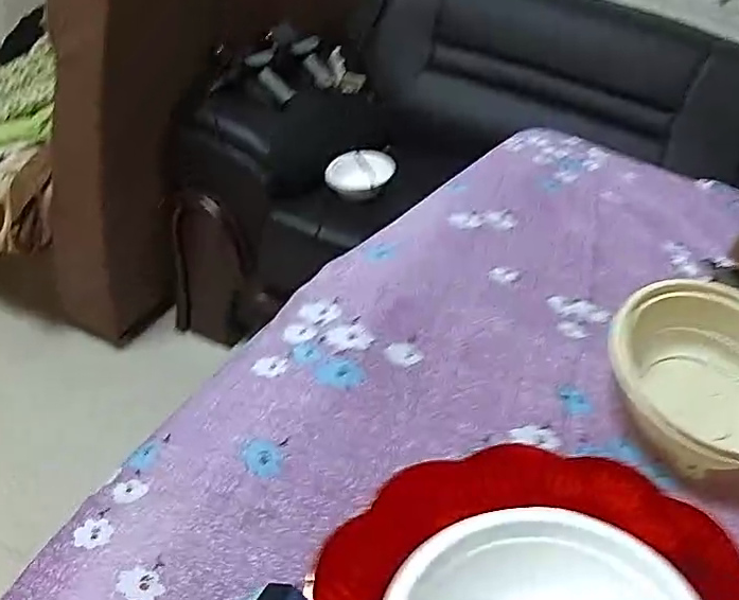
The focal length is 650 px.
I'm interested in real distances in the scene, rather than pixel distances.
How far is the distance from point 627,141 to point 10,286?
1.678m

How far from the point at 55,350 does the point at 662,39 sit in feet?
5.375

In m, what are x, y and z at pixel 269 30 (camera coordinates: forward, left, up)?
(1.483, 0.269, 0.652)

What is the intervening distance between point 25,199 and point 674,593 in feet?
4.984

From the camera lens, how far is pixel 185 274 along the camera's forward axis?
1519 mm

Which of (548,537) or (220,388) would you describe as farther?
(220,388)

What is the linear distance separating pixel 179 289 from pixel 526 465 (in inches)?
54.12

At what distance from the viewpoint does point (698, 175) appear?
135.4 cm

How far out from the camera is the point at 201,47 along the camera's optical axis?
4.311ft

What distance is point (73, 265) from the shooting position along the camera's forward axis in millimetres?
1419

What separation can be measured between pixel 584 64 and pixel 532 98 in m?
0.151

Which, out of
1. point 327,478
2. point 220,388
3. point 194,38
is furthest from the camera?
point 194,38

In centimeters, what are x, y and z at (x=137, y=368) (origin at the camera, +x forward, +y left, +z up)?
(148.3, 55.9, -14.0)

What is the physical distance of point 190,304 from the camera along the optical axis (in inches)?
61.52

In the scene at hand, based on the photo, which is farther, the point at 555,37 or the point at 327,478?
the point at 555,37

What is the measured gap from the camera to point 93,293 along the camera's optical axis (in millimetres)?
1443

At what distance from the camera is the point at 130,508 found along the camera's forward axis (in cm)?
28.9

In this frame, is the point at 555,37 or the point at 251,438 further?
the point at 555,37

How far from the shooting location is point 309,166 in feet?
4.376

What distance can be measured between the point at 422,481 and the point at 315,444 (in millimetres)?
81

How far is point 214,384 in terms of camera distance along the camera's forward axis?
14.26 inches

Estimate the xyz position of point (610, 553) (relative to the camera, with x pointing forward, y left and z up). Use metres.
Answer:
(0.243, -0.098, -0.105)

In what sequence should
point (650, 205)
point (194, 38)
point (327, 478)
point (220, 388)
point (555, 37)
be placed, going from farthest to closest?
point (555, 37) > point (194, 38) > point (650, 205) > point (220, 388) > point (327, 478)
